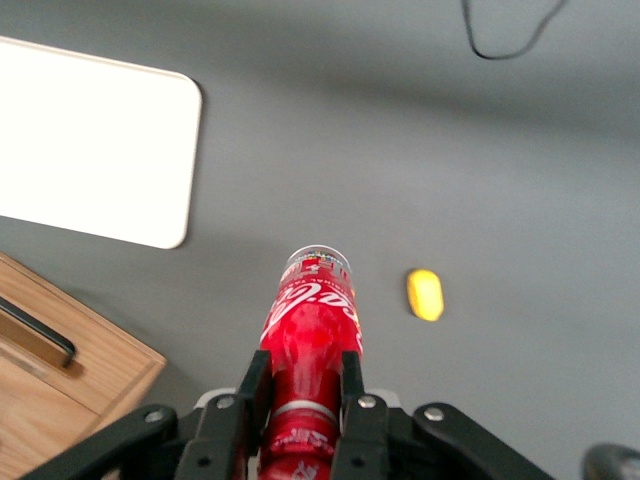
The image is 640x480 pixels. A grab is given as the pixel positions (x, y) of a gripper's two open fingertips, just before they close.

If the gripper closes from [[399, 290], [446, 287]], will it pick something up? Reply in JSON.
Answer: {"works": true}

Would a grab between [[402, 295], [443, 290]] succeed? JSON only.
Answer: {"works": true}

